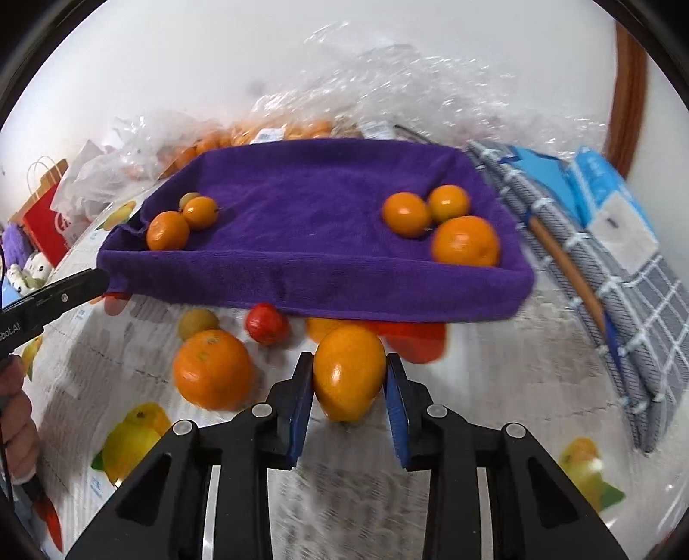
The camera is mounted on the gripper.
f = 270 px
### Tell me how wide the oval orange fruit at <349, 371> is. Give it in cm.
2.9

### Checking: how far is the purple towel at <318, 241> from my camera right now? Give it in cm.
19.1

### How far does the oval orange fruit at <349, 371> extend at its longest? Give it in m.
0.043

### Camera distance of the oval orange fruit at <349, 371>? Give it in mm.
98

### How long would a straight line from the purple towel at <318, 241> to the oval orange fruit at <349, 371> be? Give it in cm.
11.7

